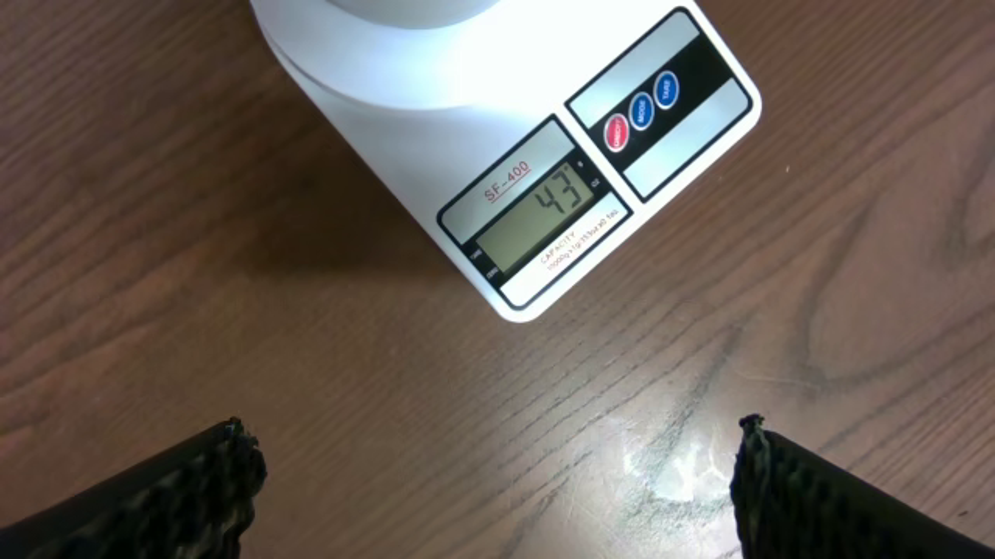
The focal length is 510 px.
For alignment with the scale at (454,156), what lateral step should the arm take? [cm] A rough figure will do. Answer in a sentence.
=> I need to move sideways to line up with the scale at (454,156), and the move is 2 cm left.
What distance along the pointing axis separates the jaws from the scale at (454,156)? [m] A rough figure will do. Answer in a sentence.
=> Along where the gripper points, the separation between its tips and the scale at (454,156) is 0.14 m.
